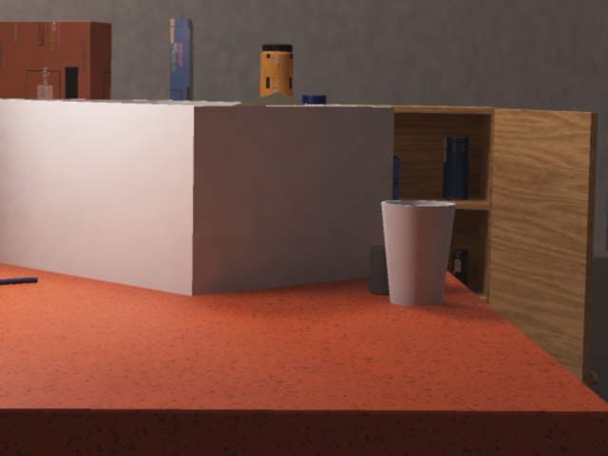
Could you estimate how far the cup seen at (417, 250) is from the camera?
Approx. 1.3m
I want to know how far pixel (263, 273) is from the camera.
Approx. 1.4m
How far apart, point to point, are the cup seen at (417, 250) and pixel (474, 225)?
Approx. 2.0m
